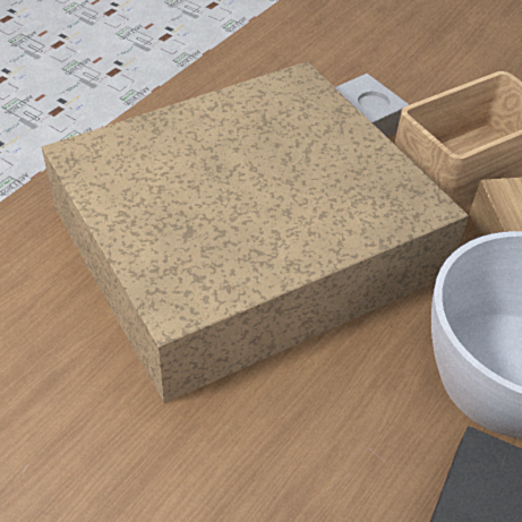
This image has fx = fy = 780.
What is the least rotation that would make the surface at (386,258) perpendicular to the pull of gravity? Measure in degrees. 90 degrees.
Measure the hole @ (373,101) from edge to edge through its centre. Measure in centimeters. 3 cm.
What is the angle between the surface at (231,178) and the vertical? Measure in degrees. 90 degrees.
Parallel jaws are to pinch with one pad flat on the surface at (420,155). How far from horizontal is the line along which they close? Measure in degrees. 0 degrees.
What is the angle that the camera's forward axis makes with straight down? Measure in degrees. 42 degrees.
